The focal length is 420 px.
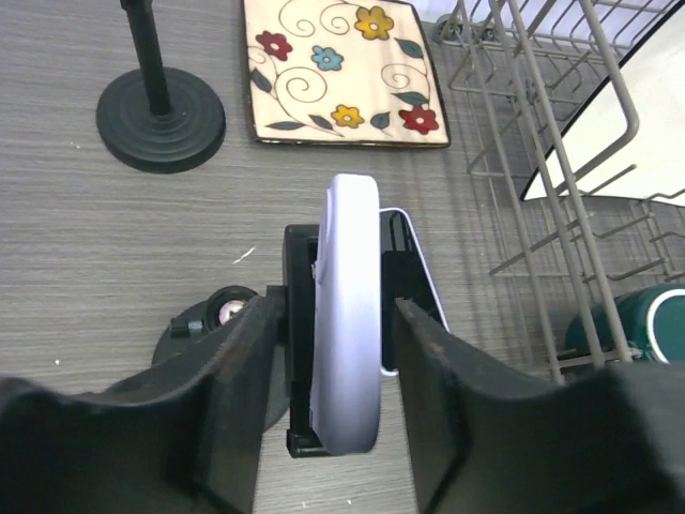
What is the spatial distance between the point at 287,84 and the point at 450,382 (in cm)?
41.5

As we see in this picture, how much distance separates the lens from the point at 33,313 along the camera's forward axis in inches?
12.23

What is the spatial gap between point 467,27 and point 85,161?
1.236 feet

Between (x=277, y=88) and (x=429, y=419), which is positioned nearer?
(x=429, y=419)

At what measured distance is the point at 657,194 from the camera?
438mm

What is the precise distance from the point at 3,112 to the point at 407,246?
0.374 meters

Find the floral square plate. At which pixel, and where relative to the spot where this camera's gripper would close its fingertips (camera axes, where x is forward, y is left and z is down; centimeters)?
(340, 66), offset (30.8, -0.1, -22.8)

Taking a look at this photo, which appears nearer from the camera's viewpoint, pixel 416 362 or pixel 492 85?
pixel 416 362

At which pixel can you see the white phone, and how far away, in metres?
(352,311), 0.099 metres

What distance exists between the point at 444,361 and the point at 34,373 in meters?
0.325

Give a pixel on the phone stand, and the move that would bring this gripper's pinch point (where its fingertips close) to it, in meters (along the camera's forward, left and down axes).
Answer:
(301, 322), offset (0.009, 0.013, 0.006)

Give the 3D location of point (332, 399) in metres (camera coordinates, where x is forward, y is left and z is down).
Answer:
(0.098, 0.003, 0.033)

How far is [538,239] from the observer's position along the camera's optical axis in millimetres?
450

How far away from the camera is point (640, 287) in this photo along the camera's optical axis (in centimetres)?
45.7

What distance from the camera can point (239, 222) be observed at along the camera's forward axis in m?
0.376

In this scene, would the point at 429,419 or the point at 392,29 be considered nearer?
the point at 429,419

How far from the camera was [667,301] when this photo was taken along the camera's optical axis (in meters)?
0.298

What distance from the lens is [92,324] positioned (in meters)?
0.317

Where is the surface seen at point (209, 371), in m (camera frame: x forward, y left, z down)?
(0.083, 0.026, 0.022)

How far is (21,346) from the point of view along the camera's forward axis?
0.301 m
